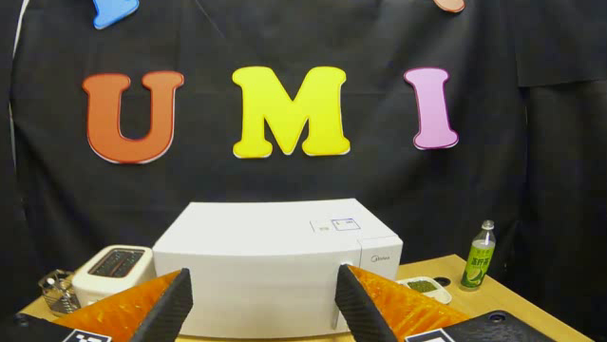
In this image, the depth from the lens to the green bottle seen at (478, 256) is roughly 23.4 inches.
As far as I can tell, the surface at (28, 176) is 25.4 inches from the camera.
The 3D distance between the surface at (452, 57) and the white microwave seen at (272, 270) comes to 36.1 inches.
